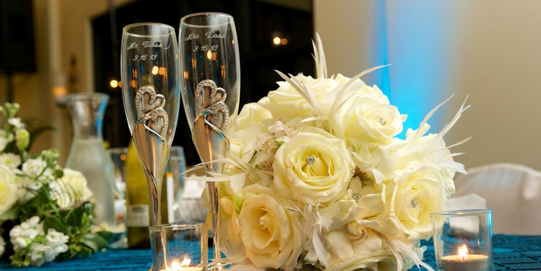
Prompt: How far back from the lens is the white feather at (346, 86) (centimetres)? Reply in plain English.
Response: The distance between the lens and the white feather at (346, 86) is 80.7 centimetres.

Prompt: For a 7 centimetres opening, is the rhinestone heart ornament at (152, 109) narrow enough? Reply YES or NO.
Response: YES.

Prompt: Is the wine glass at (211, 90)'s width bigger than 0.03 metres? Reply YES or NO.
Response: YES.

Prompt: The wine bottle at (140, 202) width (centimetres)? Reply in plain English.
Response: The breadth of the wine bottle at (140, 202) is about 6.6 centimetres.

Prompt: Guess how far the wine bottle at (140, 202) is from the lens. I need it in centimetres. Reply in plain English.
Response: Seen from the camera, the wine bottle at (140, 202) lies at a depth of 127.9 centimetres.

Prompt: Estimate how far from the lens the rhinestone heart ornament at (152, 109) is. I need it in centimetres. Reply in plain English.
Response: The rhinestone heart ornament at (152, 109) is at a depth of 90.1 centimetres.

